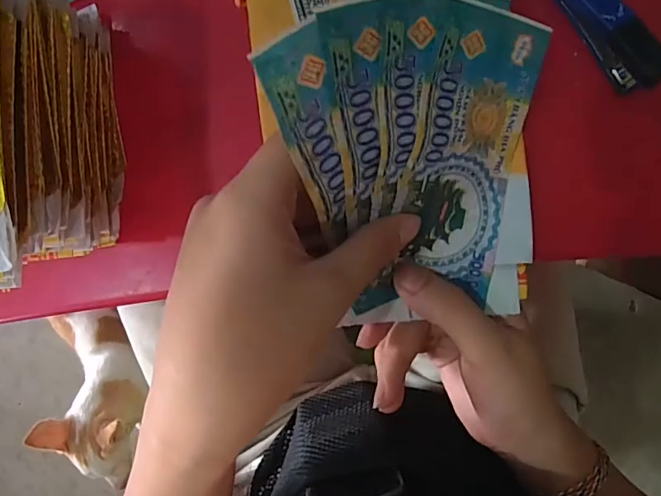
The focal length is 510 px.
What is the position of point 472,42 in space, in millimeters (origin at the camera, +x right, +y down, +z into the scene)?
(58, -87, 192)

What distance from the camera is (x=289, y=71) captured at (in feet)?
0.52

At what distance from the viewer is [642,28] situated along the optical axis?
0.653ft

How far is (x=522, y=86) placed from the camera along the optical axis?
214 millimetres

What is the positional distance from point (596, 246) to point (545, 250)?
1.09 inches

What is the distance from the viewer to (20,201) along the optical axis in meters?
0.17

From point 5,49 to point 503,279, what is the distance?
24.2 centimetres

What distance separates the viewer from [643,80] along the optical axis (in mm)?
207

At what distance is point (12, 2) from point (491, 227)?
0.23 meters

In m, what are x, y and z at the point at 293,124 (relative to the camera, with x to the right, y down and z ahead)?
(-0.012, -0.042, 0.170)

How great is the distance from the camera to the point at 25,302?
0.26m

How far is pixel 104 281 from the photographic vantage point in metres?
0.26

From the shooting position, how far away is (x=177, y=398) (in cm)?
16.4

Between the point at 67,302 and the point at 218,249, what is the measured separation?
0.484 ft

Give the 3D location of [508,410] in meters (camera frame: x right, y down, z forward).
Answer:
(0.089, 0.077, 0.231)

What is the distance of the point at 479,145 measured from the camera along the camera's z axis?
222 millimetres
